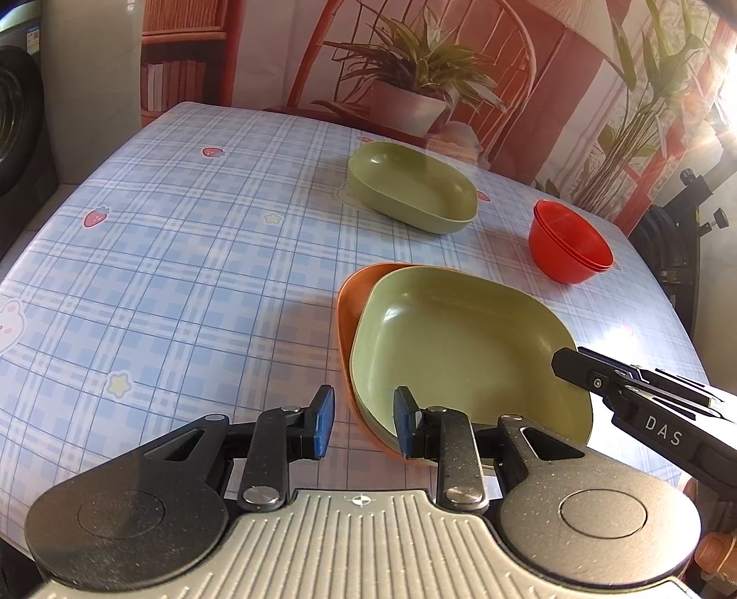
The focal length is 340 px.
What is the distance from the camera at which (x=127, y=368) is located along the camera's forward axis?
0.177 m

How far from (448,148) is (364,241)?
439mm

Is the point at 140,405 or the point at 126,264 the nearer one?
the point at 140,405

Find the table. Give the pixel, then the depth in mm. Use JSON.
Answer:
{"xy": [184, 277], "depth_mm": 232}

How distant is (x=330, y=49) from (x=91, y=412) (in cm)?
60.3

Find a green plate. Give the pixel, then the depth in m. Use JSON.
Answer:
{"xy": [465, 350], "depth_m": 0.213}

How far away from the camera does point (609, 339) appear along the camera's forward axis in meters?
0.328

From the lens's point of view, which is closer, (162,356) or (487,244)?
(162,356)

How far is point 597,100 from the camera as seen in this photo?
48.7 centimetres

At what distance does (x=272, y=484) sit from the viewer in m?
0.062

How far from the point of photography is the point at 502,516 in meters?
0.051

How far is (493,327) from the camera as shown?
0.222 m

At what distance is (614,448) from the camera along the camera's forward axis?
23.4 centimetres

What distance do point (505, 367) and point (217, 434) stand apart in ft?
0.606

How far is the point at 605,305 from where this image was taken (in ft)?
1.217

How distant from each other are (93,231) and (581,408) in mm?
395

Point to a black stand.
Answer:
[682,240]

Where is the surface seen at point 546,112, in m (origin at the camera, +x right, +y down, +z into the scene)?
(0.371, -0.401, 0.536)

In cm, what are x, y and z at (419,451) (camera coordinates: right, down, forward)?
(1.8, 4.3, 9.8)

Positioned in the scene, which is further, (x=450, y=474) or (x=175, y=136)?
(x=175, y=136)

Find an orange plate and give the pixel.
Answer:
(348, 300)
